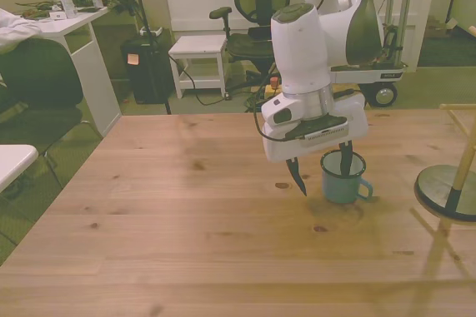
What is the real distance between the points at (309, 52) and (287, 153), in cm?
19.1
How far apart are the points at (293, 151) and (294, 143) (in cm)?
1.5
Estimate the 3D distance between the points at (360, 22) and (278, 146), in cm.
25.6
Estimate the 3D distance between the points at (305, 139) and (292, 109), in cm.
7.5
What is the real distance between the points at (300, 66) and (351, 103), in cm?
13.3
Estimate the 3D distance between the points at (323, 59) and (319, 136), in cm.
14.4
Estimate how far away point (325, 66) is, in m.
0.548
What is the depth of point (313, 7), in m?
0.516
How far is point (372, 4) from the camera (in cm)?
57.0
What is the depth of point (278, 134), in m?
0.592
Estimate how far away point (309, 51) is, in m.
0.513
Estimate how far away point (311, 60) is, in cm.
51.9
